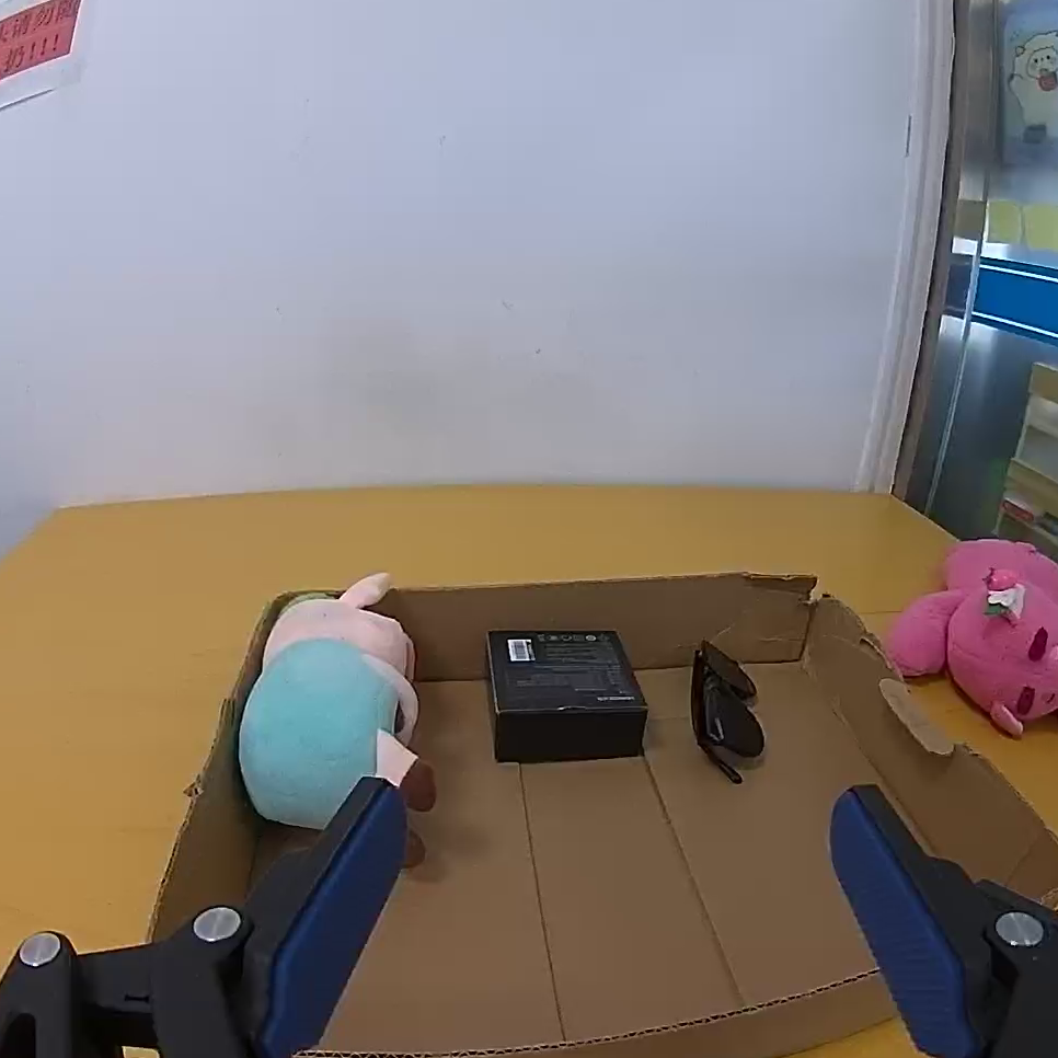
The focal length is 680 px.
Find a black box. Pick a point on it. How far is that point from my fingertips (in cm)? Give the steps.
Where the fingertips would meet: pixel (615, 777), depth ≈ 13.1 cm
Black box: pixel (566, 697), depth ≈ 43.4 cm
Forward = object depth - fingertip depth = 43.4 - 13.1 = 30.3 cm
Right of the fingertips ≈ -3.2 cm
Down from the fingertips ≈ 2.7 cm
Distance = sqrt(forward^2 + right^2 + down^2) = sqrt(30.3^2 + (-3.2)^2 + 2.7^2) = 30.6 cm
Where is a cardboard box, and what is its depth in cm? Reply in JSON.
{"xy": [609, 924], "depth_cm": 33.0}
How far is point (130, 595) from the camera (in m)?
0.565
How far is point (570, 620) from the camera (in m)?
0.514
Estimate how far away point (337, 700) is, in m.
0.327
